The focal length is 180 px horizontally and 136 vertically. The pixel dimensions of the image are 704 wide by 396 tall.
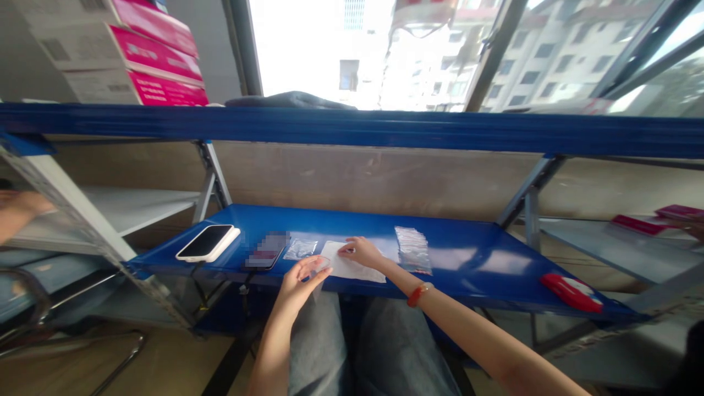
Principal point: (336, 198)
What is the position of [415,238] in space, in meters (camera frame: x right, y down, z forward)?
(0.236, 0.157, 0.522)

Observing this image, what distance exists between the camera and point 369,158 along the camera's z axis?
3.228ft

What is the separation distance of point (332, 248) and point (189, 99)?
0.507m

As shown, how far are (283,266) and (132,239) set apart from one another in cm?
163.2

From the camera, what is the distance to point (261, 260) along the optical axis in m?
0.446

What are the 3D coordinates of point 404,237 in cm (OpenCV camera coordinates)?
(20.8, 15.4, 53.6)

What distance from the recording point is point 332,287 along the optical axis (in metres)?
0.438

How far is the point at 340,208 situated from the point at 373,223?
59.2cm

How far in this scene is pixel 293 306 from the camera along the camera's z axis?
0.893 ft

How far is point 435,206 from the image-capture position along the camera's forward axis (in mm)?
1114

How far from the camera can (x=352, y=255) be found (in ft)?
1.342

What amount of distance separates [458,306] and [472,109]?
85.0 centimetres

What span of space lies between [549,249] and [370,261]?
6.093 ft

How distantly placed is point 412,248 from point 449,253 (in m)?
0.331

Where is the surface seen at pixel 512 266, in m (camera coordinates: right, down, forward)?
(0.673, 0.341, 0.671)

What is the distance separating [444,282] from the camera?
70.9 centimetres

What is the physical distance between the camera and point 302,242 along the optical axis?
520 mm

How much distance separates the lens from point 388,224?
2.204 feet
